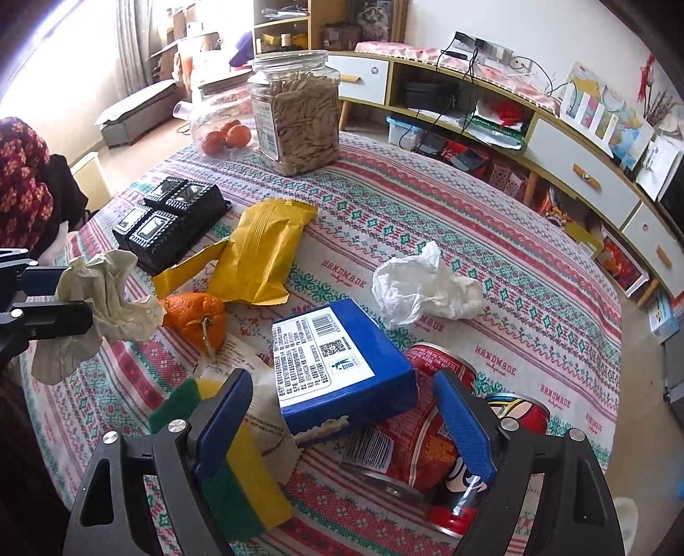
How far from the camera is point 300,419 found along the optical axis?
91mm

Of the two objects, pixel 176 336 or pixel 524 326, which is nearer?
pixel 176 336

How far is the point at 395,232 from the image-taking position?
9.41 inches

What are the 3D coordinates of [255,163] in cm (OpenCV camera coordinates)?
(-11.8, -18.3, 30.2)

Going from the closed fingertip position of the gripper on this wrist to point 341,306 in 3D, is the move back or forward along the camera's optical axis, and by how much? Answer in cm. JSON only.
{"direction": "forward", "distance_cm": 3.7}

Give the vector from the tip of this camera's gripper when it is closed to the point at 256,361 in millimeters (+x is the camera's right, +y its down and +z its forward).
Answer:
(-58, 3, 31)

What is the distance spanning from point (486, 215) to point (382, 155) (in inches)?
6.03

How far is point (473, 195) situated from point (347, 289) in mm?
213

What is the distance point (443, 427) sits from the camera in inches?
4.99

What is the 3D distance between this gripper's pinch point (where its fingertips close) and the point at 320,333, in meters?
0.026

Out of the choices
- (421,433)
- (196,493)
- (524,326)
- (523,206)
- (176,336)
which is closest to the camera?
(196,493)

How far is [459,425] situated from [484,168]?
1.038 m

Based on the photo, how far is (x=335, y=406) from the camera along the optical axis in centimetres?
9.3

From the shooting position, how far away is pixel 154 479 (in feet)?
0.379

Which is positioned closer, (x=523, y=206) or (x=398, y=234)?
(x=398, y=234)

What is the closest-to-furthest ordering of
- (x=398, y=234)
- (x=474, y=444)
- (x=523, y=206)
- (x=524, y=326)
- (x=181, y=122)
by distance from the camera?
(x=474, y=444), (x=524, y=326), (x=398, y=234), (x=523, y=206), (x=181, y=122)

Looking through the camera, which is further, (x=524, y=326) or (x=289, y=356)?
(x=524, y=326)

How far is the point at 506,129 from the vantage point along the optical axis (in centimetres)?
63.2

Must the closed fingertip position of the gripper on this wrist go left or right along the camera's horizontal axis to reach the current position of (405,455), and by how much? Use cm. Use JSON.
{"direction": "right", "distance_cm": 2.9}

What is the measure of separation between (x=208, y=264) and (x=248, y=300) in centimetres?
6.4

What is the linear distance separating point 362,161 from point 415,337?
0.759ft

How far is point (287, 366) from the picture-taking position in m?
0.117

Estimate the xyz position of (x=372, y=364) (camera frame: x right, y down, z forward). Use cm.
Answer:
(1.2, 2.6, 10.7)

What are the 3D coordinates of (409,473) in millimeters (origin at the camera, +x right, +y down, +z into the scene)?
(30, 80, 101)

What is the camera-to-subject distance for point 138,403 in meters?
0.140

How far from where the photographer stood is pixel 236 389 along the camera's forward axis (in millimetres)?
95

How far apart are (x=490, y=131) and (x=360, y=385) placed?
0.947 metres
